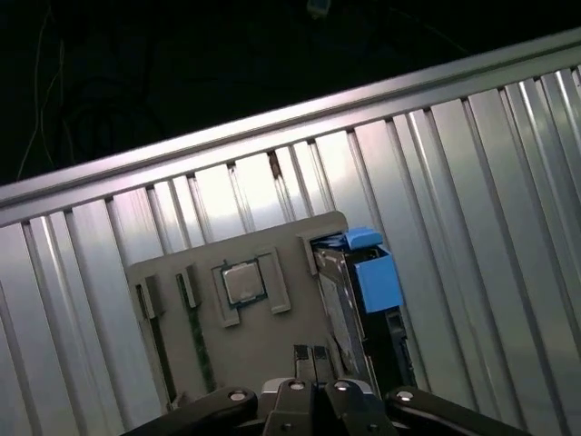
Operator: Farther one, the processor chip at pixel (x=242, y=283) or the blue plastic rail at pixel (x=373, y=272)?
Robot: The processor chip.
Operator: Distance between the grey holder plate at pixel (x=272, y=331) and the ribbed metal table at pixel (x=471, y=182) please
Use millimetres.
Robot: 241 millimetres.
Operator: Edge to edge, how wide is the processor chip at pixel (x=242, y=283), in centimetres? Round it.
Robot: 3 centimetres.
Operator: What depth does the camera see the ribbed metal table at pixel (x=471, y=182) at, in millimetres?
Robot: 352 millimetres.
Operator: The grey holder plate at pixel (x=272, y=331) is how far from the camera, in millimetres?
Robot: 330 millimetres.
